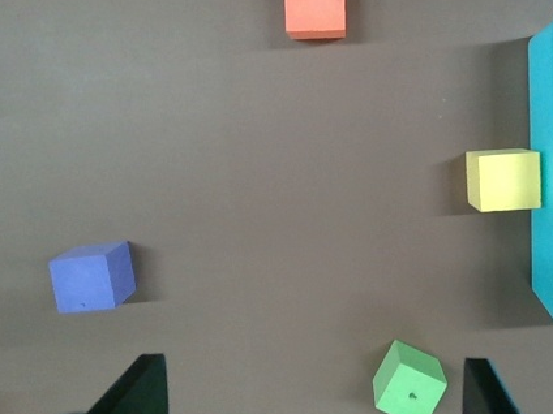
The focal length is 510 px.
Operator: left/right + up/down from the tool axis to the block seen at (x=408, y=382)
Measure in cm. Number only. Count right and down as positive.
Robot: [7.6, 20.1]
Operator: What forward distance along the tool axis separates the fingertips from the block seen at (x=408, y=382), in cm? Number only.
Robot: 36.8
